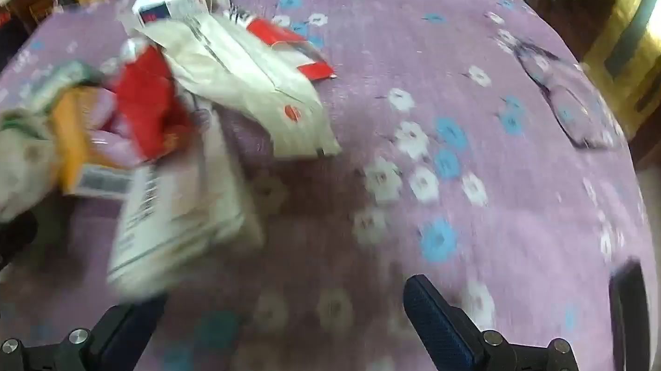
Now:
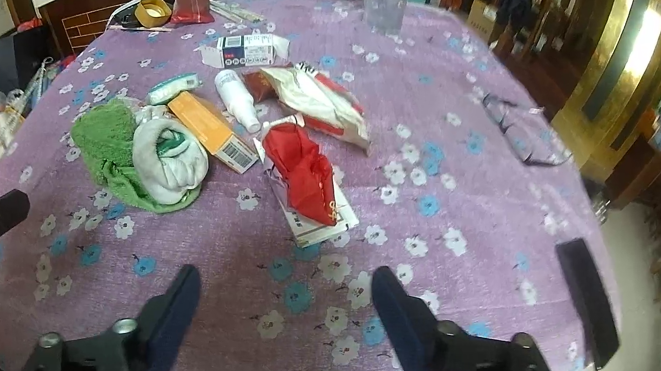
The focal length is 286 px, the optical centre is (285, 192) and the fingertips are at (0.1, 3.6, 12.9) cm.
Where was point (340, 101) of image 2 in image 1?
[277, 65]
